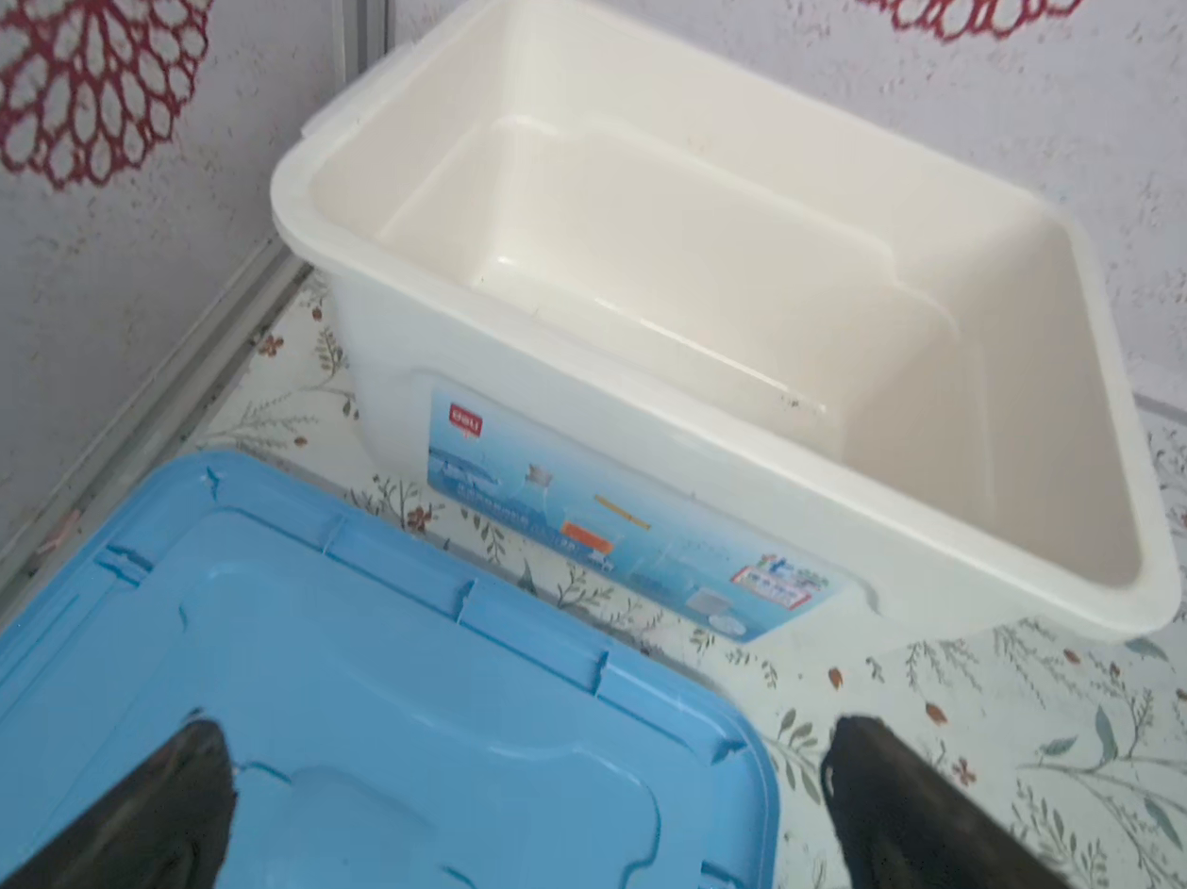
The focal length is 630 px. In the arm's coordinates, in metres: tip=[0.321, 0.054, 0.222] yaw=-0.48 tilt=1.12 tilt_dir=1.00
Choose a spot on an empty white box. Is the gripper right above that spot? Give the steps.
Empty white box: pixel (1145, 597)
Where the gripper would land: (437, 852)
Offset right in the picture: about 0.196 m
Offset up in the picture: about 0.050 m
Picture right, in the arm's axes = (cos(yaw), sin(yaw)) = (cos(-0.48), sin(-0.48)) = (0.887, -0.462)
Picture up, in the arm's axes = (-sin(yaw), cos(yaw)) = (0.462, 0.887)
Move = offset right * picture right + offset up * picture up = 0.196 * (0.887, -0.462) + 0.050 * (0.462, 0.887) = (0.197, -0.046) m
Target = tip + move = (0.321, 0.054) + (0.197, -0.046) = (0.518, 0.008) m
Length of the move = sqrt(0.197^2 + (-0.046)^2) = 0.202 m
Lined up (within 0.02 m)? 0.202 >= 0.02, so no
